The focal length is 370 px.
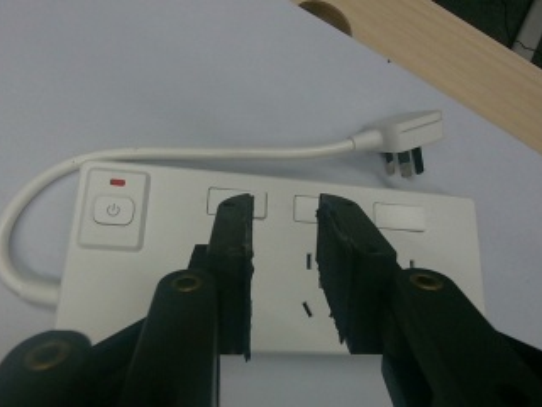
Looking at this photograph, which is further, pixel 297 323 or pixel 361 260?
pixel 297 323

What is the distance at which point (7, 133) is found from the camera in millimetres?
190

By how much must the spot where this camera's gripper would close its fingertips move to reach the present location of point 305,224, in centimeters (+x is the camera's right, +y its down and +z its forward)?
(1.4, 0.4, 7.5)

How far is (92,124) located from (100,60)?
41mm

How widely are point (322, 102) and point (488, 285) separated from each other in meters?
0.152

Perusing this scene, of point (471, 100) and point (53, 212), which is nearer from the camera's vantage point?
point (53, 212)

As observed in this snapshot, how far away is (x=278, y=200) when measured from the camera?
0.616 feet

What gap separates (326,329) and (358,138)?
10.4cm

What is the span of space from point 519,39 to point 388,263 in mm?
1358

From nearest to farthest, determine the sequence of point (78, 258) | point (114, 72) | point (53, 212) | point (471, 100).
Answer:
point (78, 258) → point (53, 212) → point (114, 72) → point (471, 100)

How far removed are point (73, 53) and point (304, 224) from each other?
0.165 m

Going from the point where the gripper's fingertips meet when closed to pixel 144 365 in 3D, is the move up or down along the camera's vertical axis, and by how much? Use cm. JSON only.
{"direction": "down", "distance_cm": 1.8}

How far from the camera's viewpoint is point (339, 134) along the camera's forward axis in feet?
0.761

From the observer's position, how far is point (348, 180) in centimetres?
22.6

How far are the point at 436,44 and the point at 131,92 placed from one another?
0.766 feet

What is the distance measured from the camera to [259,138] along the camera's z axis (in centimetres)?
22.0

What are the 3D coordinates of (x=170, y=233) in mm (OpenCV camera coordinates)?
(-48, 14, 172)

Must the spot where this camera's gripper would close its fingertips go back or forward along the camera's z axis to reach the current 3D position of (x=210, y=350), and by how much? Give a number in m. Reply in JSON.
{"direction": "back", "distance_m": 0.056}

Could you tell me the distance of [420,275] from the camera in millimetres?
77

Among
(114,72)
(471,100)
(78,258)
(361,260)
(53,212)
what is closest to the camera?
(361,260)

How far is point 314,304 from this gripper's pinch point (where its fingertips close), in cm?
8.2

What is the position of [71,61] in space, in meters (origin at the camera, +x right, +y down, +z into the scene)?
(-0.115, -0.082, 0.206)

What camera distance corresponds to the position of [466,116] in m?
0.254

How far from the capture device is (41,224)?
18.2cm

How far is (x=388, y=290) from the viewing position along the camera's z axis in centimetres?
7.8

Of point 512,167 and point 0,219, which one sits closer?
point 0,219

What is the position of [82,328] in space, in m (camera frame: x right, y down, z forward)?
(-0.082, 0.054, 0.156)
